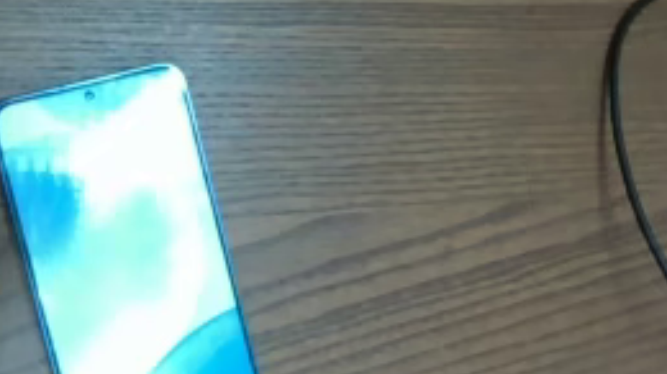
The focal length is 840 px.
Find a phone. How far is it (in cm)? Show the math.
Position in the image: (101, 154)
Opposite edges: (37, 308), (226, 260)
Apparent size = √((226 − 37)² + (308 − 260)²) = 195 px
True size ≈ 7.3 cm
Distance from the camera = focal length × true size / apparent size = 840 × 7.3 / 195 = 31.4 cm
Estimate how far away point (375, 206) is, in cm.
36.8
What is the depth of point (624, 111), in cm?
42.4
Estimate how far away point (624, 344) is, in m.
0.418
